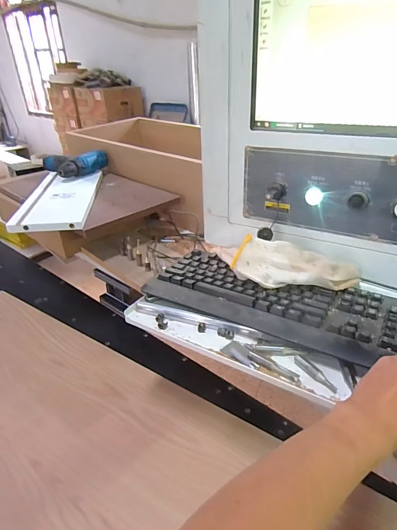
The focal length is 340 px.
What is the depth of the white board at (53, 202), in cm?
86.1
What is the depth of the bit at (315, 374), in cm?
43.3
